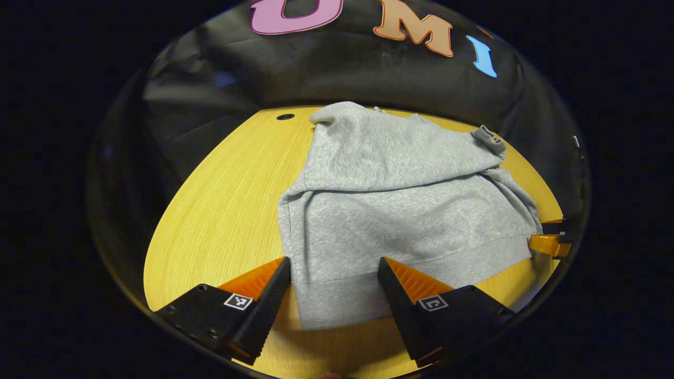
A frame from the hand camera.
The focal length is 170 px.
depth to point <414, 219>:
176 millimetres
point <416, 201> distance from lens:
195 millimetres
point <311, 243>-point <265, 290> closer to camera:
point <265, 290>
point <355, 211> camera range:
179 millimetres
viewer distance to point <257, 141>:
319 millimetres
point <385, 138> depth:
242 millimetres
